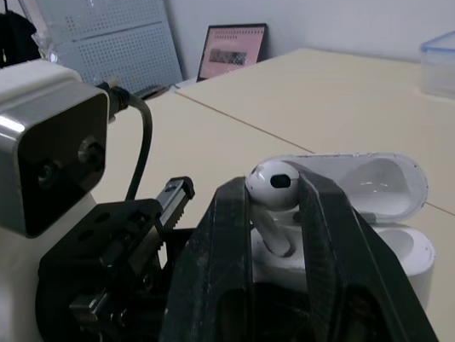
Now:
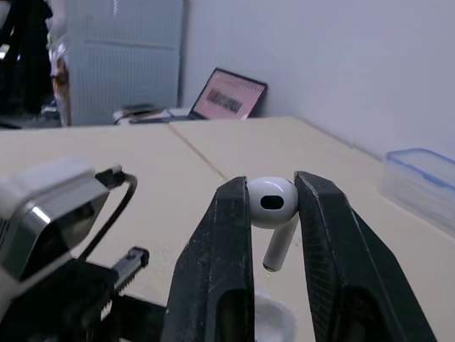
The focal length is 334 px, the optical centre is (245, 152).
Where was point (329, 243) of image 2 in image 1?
on the gripper
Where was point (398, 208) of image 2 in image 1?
[448, 101]
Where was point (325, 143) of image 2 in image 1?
[345, 62]
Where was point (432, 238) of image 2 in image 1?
out of view
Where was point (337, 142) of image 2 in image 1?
[359, 58]
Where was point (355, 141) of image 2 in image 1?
[378, 50]
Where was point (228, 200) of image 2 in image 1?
on the gripper
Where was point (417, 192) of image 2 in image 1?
out of view
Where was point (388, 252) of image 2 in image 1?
on the gripper
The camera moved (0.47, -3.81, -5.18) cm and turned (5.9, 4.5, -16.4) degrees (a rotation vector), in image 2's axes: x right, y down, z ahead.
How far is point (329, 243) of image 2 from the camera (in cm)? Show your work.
Same point in image 1: it moves with the camera, so can't triangulate
Estimated depth ≈ 6.7 cm
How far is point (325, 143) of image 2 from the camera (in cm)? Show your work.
Same point in image 1: (345, 62)
Lens distortion: small
Corrected for the turn = (345, 62) rotated by (-5.9, -4.5, 16.4) degrees = (331, 126)
Parallax in y = 126 - 143 = -17 px
Pixels from centre = 126 - 152 = -26 px
Depth = (focal length × move down - pixels from centre × move ahead) / parallax = (334 × (-3.81) - (-26) × (-5.18)) / (-17) = (-1272.54 - 134.68) / (-17) = -1407.22 / (-17) = 82.8 cm
